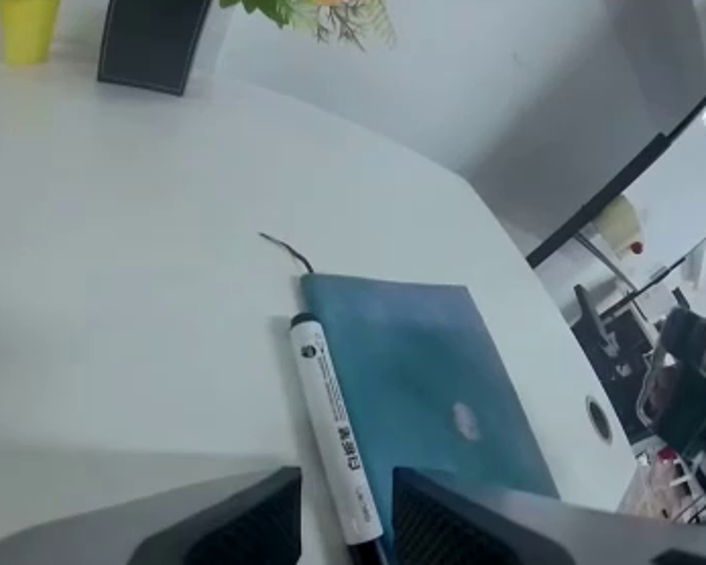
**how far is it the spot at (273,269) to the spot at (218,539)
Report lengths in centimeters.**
About 14.7cm

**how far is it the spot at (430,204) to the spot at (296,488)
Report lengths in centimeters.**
About 38.5cm

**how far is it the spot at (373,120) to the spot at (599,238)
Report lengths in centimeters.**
About 69.4cm

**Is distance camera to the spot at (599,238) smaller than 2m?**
Yep

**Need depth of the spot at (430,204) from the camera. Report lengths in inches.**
About 16.2in

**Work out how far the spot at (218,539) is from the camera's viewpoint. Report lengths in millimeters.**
About 57mm

